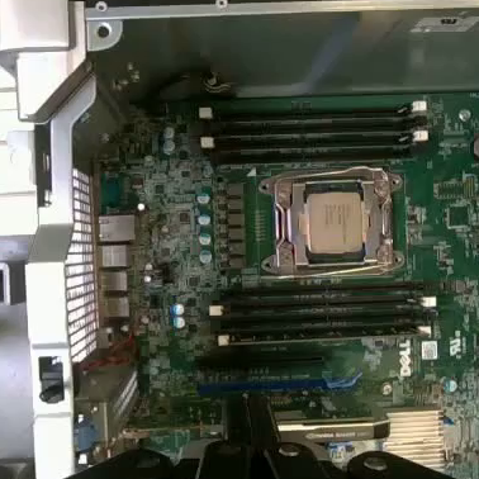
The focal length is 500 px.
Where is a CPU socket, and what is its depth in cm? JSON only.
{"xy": [332, 213], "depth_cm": 34.9}
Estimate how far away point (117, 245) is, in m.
0.332
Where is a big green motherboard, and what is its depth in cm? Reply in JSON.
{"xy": [330, 249], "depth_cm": 35.0}
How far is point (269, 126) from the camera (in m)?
0.354
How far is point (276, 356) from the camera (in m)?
0.358
